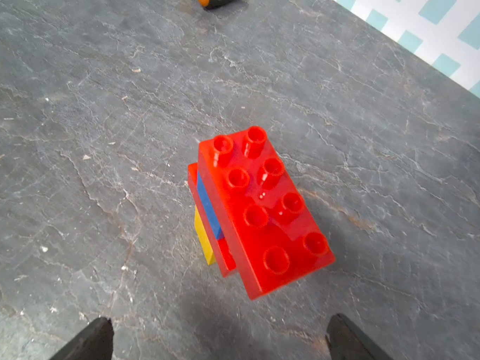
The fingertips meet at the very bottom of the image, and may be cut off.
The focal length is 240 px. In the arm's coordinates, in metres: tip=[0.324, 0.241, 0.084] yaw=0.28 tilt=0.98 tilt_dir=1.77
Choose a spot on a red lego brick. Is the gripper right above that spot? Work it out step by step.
Red lego brick: at (277, 243)
Going straight down, the gripper lands at: (208, 341)
Gap right in the image ≈ 0.017 m
Gap up in the image ≈ 0.028 m
Image right, in the arm's axes = (cos(yaw), sin(yaw)) = (cos(0.28), sin(0.28)) = (0.961, 0.276)
Image up, in the arm's axes = (-sin(yaw), cos(yaw)) = (-0.276, 0.961)
Move = gap right × image right + gap up × image up = 0.017 × (0.961, 0.276) + 0.028 × (-0.276, 0.961) = (0.009, 0.032) m
Target = tip + move = (0.324, 0.241) + (0.009, 0.032) = (0.333, 0.273) m
Length of the move = √(0.009² + 0.032²) = 0.033 m
Lined up (within 0.02 m)? 0.033 ≥ 0.02, so no
